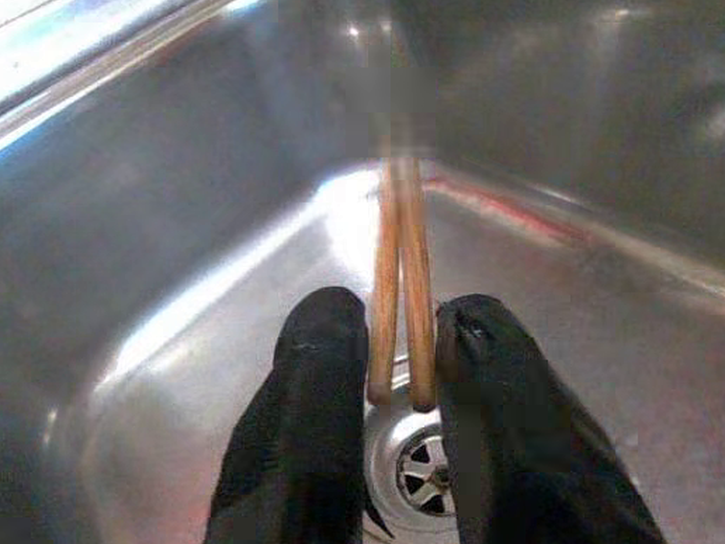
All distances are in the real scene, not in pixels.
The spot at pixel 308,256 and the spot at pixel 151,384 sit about 121mm from each other.
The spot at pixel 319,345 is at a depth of 78mm.
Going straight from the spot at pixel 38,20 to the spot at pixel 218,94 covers 105mm.
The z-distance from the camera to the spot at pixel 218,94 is 307mm.
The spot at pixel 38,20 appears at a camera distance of 301mm.
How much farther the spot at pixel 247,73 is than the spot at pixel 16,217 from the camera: 45mm.
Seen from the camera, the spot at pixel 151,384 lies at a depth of 322mm.
